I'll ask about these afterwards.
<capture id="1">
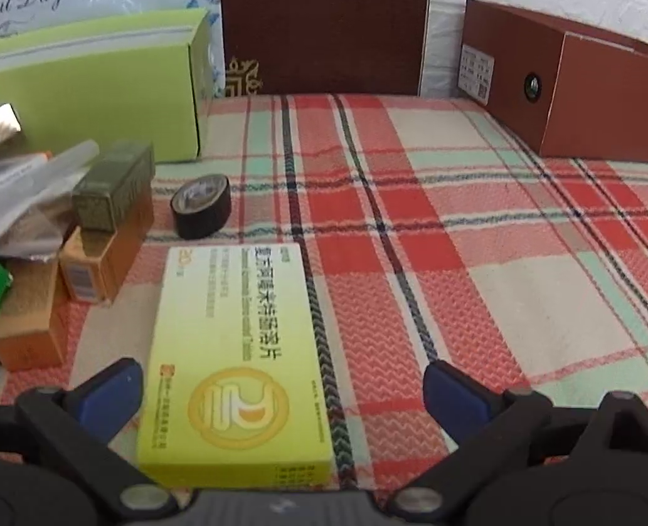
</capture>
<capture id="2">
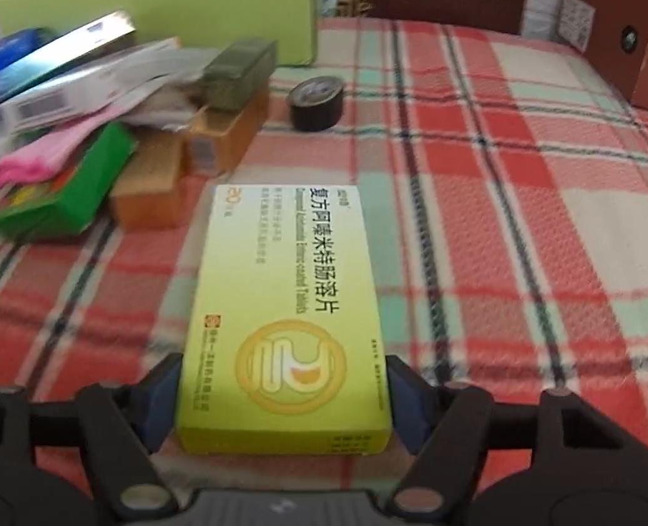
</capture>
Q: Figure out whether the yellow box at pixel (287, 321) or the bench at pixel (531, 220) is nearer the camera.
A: The yellow box
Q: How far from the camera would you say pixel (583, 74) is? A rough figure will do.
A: 0.36m
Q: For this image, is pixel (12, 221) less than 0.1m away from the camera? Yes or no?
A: No
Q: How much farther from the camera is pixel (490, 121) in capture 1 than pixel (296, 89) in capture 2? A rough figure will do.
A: 0.13m
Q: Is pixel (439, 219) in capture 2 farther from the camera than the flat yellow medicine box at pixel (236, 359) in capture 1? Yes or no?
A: Yes
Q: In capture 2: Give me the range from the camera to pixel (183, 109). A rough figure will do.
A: 0.22m
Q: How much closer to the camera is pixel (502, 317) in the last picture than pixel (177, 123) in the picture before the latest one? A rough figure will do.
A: 0.11m
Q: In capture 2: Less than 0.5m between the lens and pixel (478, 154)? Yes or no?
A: Yes
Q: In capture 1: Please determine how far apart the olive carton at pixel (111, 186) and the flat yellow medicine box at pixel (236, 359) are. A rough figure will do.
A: 0.11m
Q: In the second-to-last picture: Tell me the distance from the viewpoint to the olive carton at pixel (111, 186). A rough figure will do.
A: 0.21m
